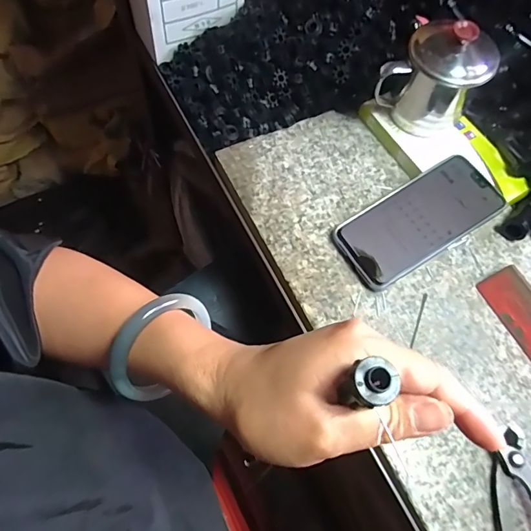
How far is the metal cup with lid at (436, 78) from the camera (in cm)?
41.9
